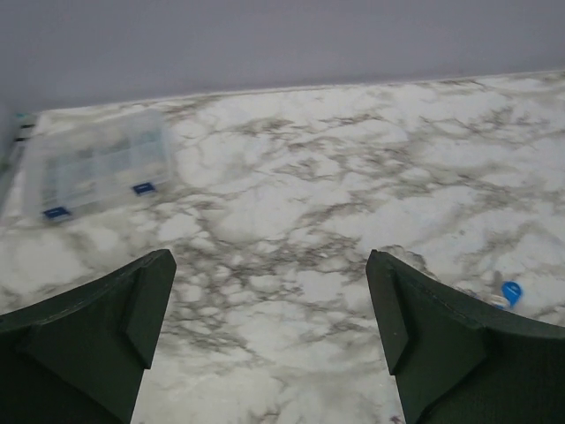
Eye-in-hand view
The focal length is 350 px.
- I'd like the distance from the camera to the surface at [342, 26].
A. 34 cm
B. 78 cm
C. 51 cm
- C. 51 cm
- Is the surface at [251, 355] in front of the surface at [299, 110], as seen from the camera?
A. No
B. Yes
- B. Yes
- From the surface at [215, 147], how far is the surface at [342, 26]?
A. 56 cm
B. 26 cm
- B. 26 cm
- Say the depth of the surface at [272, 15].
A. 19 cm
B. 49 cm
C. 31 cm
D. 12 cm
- B. 49 cm
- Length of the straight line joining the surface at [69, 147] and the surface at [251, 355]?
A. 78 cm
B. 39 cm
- B. 39 cm
